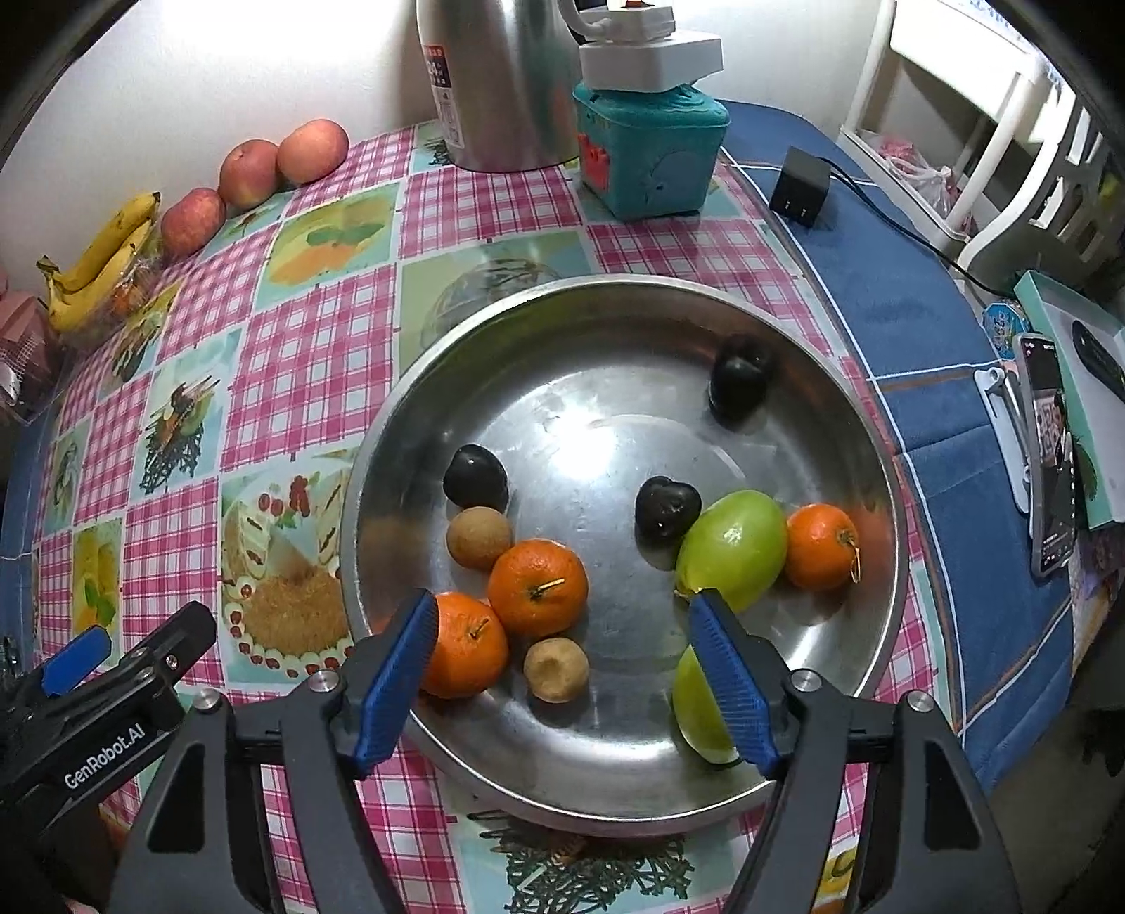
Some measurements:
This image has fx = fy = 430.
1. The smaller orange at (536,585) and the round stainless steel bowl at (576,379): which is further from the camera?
round stainless steel bowl
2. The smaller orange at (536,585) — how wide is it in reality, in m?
0.035
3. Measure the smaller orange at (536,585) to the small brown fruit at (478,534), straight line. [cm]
3.2
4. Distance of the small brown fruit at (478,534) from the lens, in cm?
16.2
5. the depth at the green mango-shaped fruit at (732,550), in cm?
14.2
